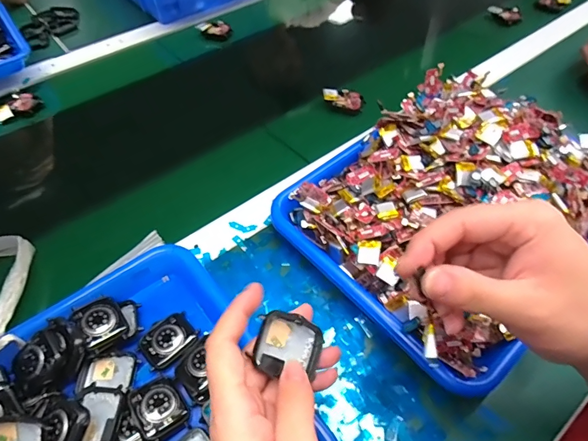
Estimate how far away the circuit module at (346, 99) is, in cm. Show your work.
Edges: (322, 93), (364, 104)
True size: about 6.0 cm
Size in the image = sqrt((364 - 322)^2 + (104 - 93)^2) = 43 px
Focal length: about 390 px
Distance from the camera = focal length * true size / size in the image = 390 * 6.0 / 43 = 54.4 cm
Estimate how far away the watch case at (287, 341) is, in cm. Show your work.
Edges: (294, 313), (276, 379)
True size: about 4.3 cm
Size in the image = sqrt((294 - 276)^2 + (379 - 313)^2) = 68 px
Distance from the camera = focal length * true size / size in the image = 390 * 4.3 / 68 = 24.7 cm
